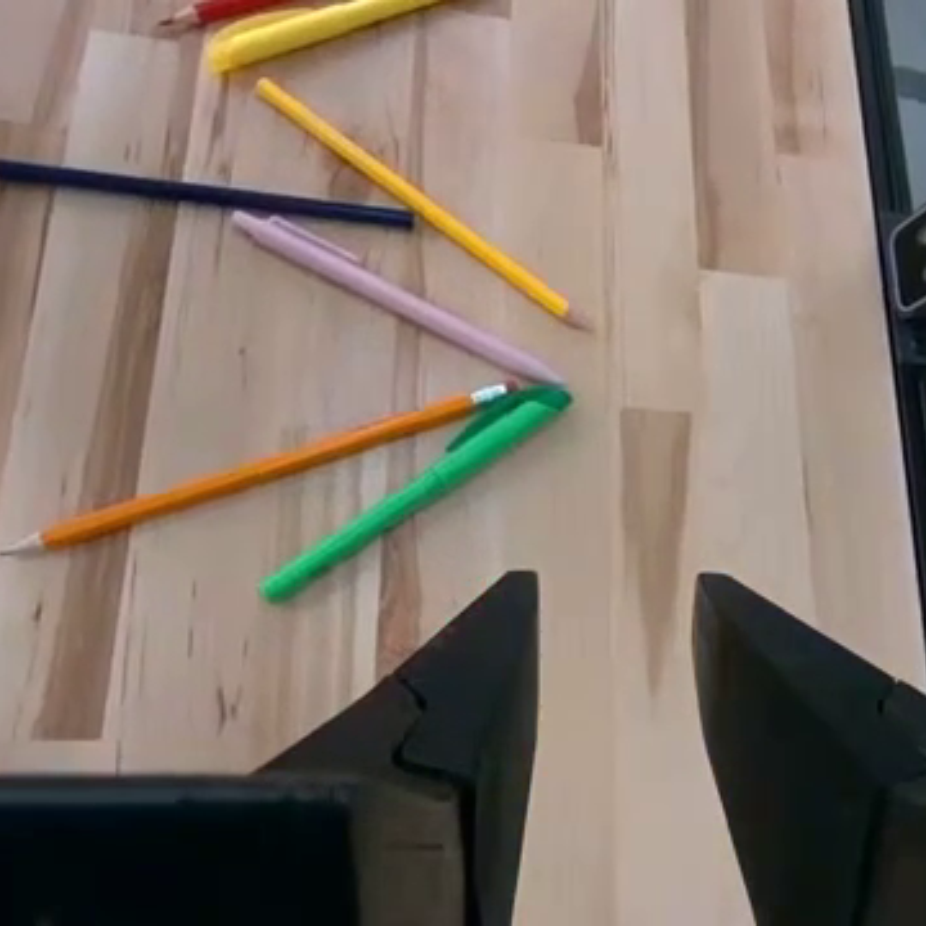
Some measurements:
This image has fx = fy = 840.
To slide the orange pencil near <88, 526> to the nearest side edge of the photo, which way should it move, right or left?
left
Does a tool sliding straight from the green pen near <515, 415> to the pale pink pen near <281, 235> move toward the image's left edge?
yes
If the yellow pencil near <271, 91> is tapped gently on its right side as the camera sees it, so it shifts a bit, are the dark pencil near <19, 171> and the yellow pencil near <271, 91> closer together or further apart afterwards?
closer together
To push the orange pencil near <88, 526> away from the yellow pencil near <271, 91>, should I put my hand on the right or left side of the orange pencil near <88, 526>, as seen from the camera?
right
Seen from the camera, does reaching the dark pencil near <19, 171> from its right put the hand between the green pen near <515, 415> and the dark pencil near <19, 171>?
yes
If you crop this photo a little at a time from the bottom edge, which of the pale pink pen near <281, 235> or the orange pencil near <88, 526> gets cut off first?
the orange pencil
